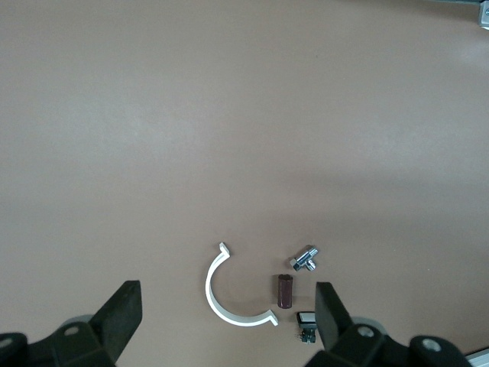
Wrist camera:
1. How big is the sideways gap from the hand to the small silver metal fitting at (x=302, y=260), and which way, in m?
Maybe 0.121 m right.
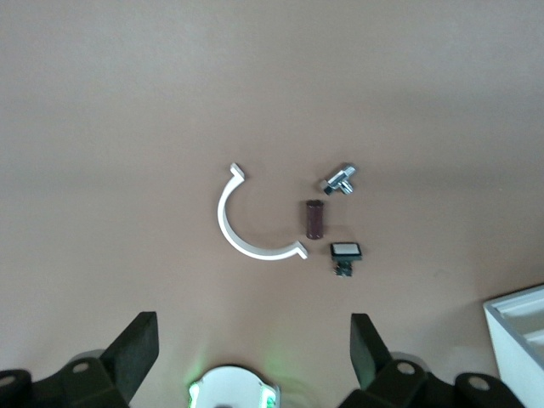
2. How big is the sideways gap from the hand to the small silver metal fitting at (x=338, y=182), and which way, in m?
Maybe 0.110 m right.
